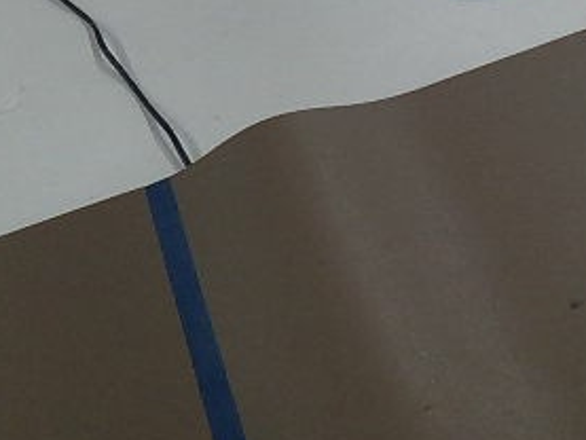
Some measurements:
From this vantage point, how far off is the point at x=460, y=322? 31.9 cm
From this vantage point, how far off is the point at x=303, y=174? 37.2 cm
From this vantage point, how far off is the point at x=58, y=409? 33.4 cm
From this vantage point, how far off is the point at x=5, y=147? 57.7 cm
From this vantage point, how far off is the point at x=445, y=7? 57.3 cm
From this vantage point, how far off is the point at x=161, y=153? 55.0 cm
